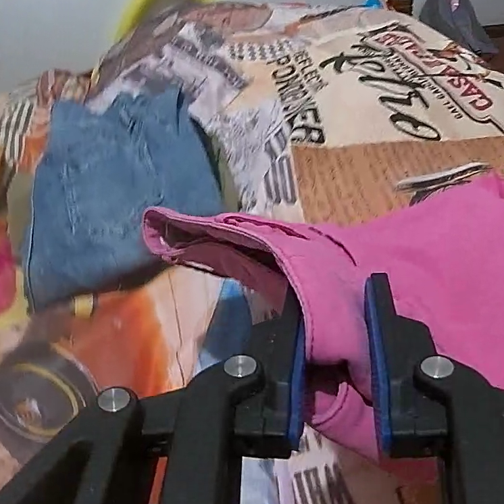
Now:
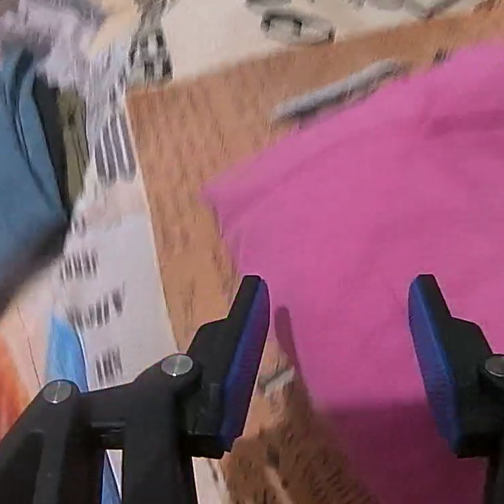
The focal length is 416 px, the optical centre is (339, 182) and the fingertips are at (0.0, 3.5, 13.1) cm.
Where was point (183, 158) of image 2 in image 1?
[332, 198]
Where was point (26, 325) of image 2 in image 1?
[174, 297]
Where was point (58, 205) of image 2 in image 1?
[226, 210]
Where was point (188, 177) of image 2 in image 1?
[336, 212]
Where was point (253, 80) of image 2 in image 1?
[384, 156]
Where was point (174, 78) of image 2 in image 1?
[326, 143]
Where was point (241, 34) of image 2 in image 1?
[375, 122]
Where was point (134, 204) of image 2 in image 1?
[295, 221]
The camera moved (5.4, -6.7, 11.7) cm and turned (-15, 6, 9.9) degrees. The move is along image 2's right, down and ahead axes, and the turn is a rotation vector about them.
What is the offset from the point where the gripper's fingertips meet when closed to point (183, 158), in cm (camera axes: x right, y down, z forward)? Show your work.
Match in image 1: (332, 198)
Lens distortion: too large to triangulate
Estimated depth ≈ 27.3 cm
Right of the camera ≈ -10.8 cm
Down from the camera ≈ -1.7 cm
From the fingertips = (right, down, depth) - fingertips = (-10.8, -1.7, 27.3) - (0.0, 3.5, 13.1) = (-10.8, -5.2, 14.2) cm
Between the fingers? no
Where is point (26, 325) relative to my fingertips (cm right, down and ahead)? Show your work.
Match in image 1: (174, 297)
Lens distortion: too large to triangulate
Estimated depth ≈ 22.0 cm
Right of the camera ≈ -22.2 cm
Down from the camera ≈ 10.1 cm
From the fingertips = (right, down, depth) - fingertips = (-22.2, 10.1, 22.0) - (0.0, 3.5, 13.1) = (-22.2, 6.6, 8.9) cm
Between the fingers? no
